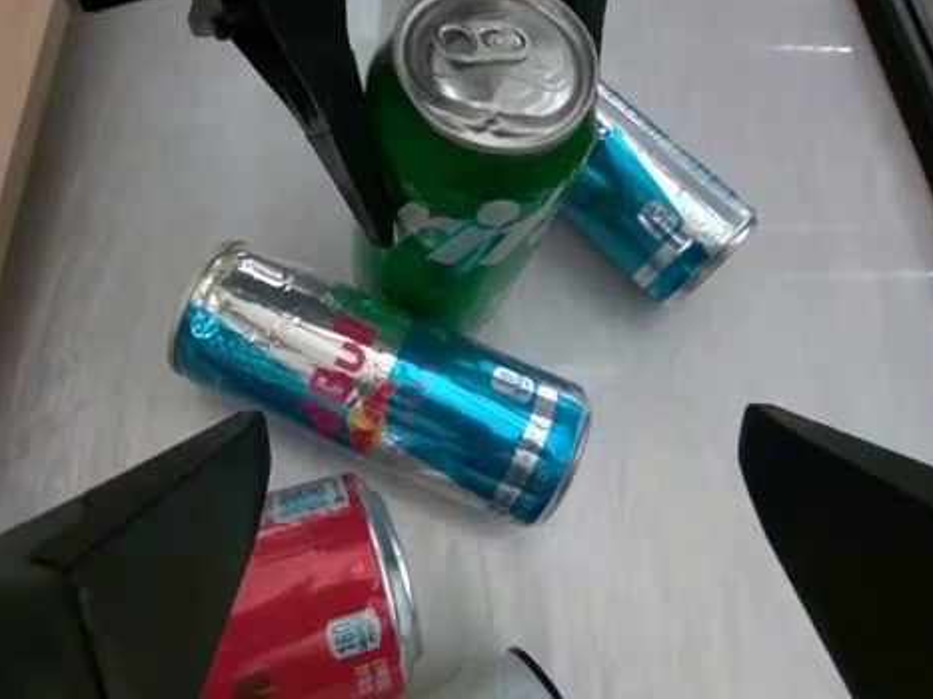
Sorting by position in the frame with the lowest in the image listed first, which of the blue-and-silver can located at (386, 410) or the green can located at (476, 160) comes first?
the blue-and-silver can
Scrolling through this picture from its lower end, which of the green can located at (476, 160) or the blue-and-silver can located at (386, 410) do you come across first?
the blue-and-silver can
